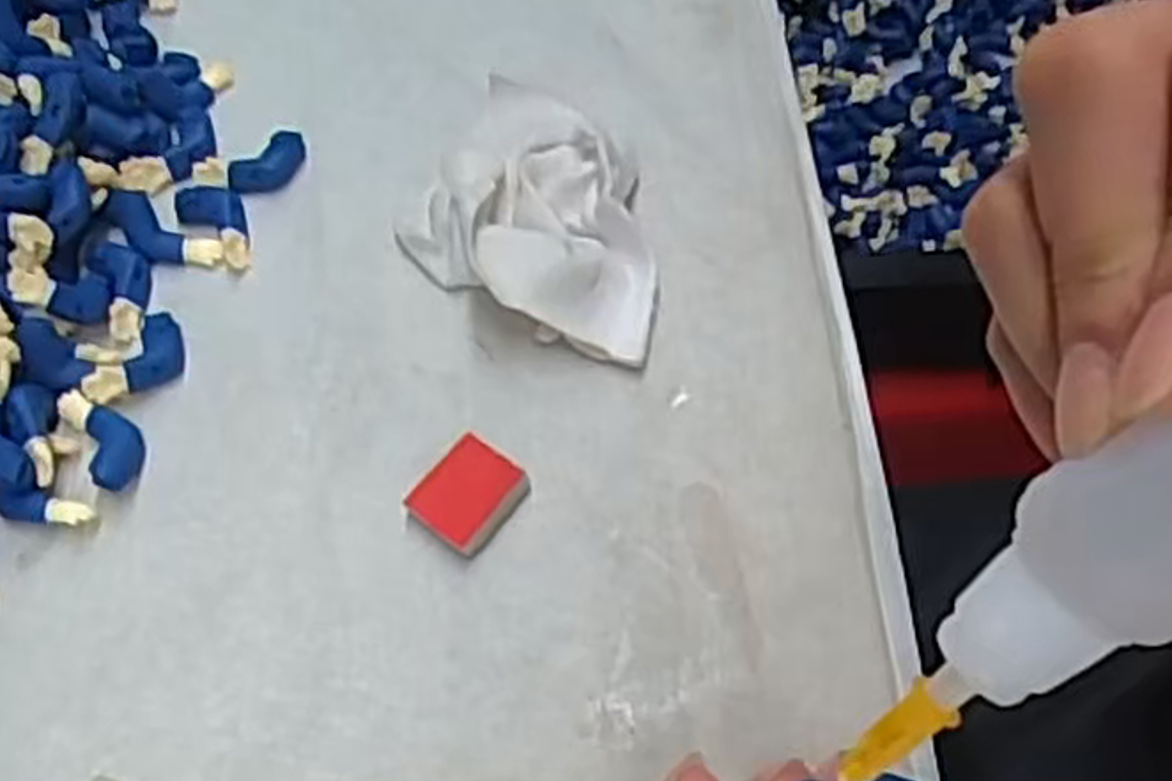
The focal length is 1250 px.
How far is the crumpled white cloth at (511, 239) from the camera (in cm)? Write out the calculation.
Edge pixels: (394, 225), (647, 357)
Actual size ≈ 6.7 cm
Size in the image = √((647 − 394)² + (357 − 225)²) = 285 px
Depth = focal length × actual size ÷ size in the image = 1250 × 6.7 ÷ 285 = 29.4 cm
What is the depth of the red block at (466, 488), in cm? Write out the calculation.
Edge pixels: (502, 453), (432, 535)
Actual size ≈ 2.3 cm
Size in the image = √((502 − 432)² + (535 − 453)²) = 108 px
Depth = focal length × actual size ÷ size in the image = 1250 × 2.3 ÷ 108 = 26.6 cm
